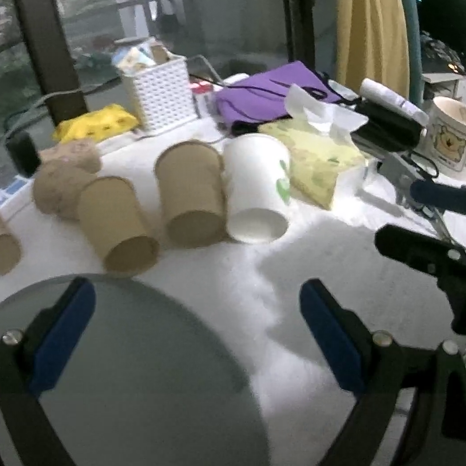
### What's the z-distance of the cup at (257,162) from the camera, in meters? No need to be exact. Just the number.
0.23

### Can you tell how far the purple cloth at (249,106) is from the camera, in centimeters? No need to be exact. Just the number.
41

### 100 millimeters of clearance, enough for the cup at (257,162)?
Yep

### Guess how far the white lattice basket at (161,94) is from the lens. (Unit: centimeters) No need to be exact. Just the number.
42

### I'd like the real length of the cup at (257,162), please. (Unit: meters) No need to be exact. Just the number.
0.10

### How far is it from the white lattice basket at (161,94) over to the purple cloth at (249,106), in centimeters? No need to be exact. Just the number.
14

